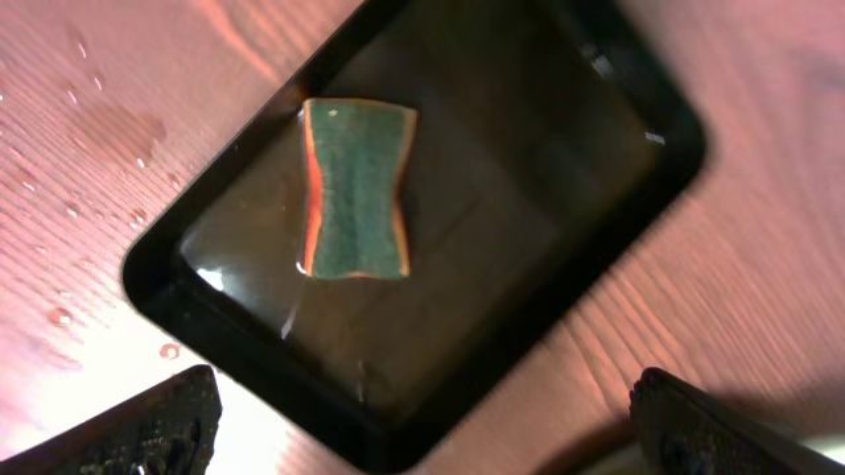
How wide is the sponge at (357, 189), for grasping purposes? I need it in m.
0.047
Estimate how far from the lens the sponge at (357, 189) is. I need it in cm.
21.7
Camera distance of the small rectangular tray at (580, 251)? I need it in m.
0.272
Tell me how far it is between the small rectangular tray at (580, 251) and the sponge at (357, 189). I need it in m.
0.147
